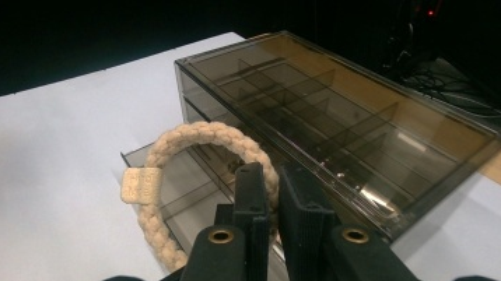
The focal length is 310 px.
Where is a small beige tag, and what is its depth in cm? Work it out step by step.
Location: (140, 185)
Endpoints: (121, 186), (160, 186)
Size in pixels = 160 − 121 = 39 px
True size ≈ 1.3 cm
Depth = focal length × true size ÷ size in pixels = 310 × 1.3 ÷ 39 = 10.3 cm
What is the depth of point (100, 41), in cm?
77.8
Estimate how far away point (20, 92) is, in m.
0.442
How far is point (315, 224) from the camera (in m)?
0.073
